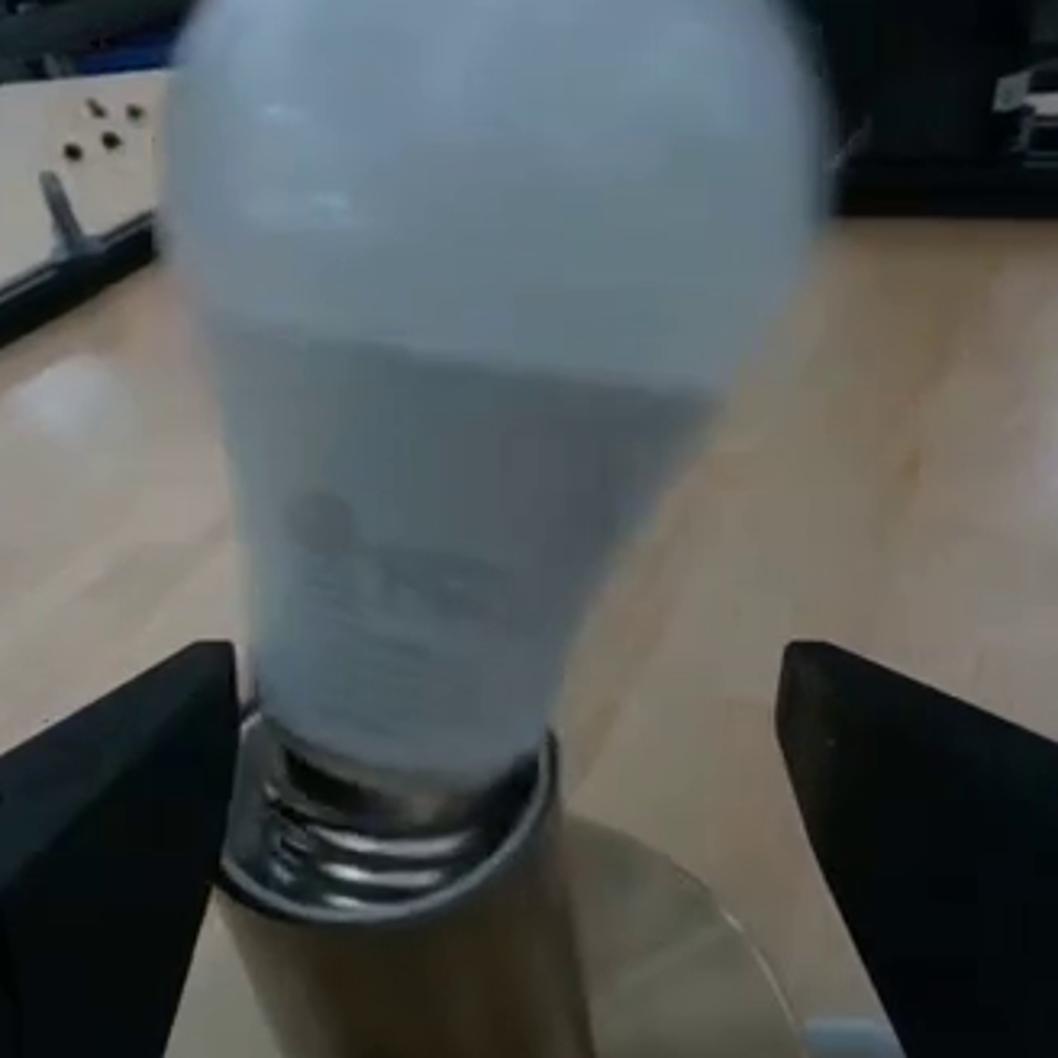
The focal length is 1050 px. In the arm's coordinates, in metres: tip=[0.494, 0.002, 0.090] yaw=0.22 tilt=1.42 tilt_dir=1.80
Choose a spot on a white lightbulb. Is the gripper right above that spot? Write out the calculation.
White lightbulb: at (475, 308)
Going straight down, the gripper lands at: (513, 689)
Gap right in the image ≈ -0.001 m
Gap up in the image ≈ -0.013 m (measured in the arm's xy plane; from this camera angle, the point appears above the landing spot)
Image right, in the arm's axes = (cos(yaw), sin(yaw)) = (cos(0.22), sin(0.22)) = (0.976, 0.218)
Image up, in the arm's axes = (-sin(yaw), cos(yaw)) = (-0.218, 0.976)
Move = gap right × image right + gap up × image up = -0.001 × (0.976, 0.218) + (-0.013) × (-0.218, 0.976) = (0.002, -0.013) m
Goal = tip + move = (0.494, 0.002) + (0.002, -0.013) = (0.496, -0.011) m
Distance to move = √(0.002² + (-0.013)²) = 0.013 m
Lined up (within 0.02 m)? 0.013 < 0.02, so yes
